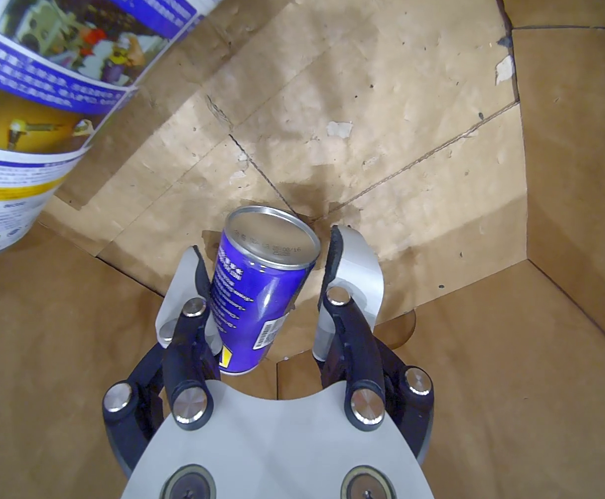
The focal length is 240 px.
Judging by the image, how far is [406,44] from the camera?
0.290 feet

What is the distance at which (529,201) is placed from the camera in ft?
0.441

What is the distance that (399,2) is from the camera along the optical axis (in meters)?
0.080

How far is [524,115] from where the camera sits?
104 mm

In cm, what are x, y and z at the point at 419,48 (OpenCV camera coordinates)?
(4.6, -7.8, 9.0)

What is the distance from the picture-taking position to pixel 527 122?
10.5 centimetres

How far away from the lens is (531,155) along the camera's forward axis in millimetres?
115

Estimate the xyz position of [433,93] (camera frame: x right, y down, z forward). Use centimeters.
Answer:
(5.5, -6.6, 10.0)

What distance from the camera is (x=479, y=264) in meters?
0.166

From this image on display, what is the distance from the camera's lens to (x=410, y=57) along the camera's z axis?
91 millimetres

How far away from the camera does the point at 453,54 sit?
91 millimetres

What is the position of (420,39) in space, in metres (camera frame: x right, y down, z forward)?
(0.045, -0.081, 0.088)

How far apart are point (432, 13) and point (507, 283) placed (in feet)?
0.558
